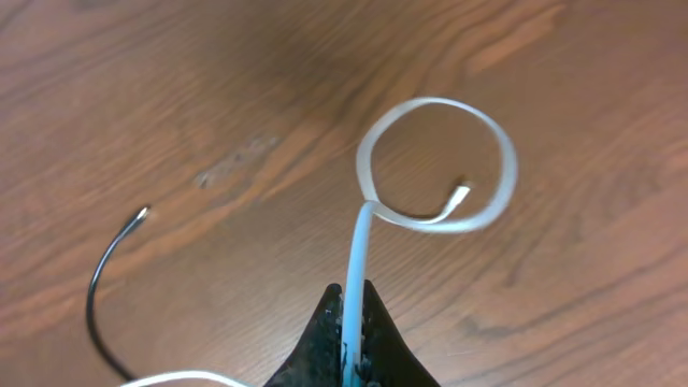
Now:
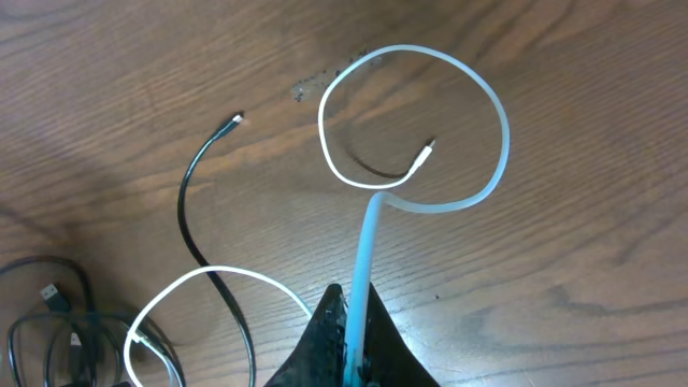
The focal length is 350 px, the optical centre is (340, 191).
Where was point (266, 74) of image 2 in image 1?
[168, 167]
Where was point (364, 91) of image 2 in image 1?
[265, 171]
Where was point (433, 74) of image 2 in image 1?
[324, 147]
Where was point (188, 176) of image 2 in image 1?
[96, 280]
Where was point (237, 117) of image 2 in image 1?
[143, 211]
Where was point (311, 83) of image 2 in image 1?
[213, 170]
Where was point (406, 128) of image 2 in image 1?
[308, 198]
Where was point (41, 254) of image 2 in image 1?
out of view
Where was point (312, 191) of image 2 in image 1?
[229, 272]
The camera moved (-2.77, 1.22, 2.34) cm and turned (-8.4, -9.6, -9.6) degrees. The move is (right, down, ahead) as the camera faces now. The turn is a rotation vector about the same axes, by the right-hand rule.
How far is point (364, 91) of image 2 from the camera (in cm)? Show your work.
In image 1: (265, 171)
Lens distortion: small
Corrected for the turn = (265, 171) rotated by (8.4, 9.6, 9.6) degrees = (332, 112)
Shift in x = 332 − 364 = -32 px
Pixels from centre = 332 − 340 = -8 px
Depth = (focal length × move right − pixels from centre × move ahead) / shift = (350 × (-2.77) − (-8) × 2.34) / (-32) = (-969.5 − (-18.72)) / (-32) = -950.78 / (-32) = 29.7 cm
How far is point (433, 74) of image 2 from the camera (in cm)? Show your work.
In image 1: (324, 147)
Lens distortion: small
Corrected for the turn = (324, 147) rotated by (8.4, 9.6, 9.6) degrees = (395, 96)
Shift in x = 395 − 433 = -38 px
Pixels from centre = 395 − 340 = 55 px
Depth = (focal length × move right − pixels from centre × move ahead) / shift = (350 × (-2.77) − 55 × 2.34) / (-38) = (-969.5 − 128.7) / (-38) = -1098.2 / (-38) = 28.9 cm
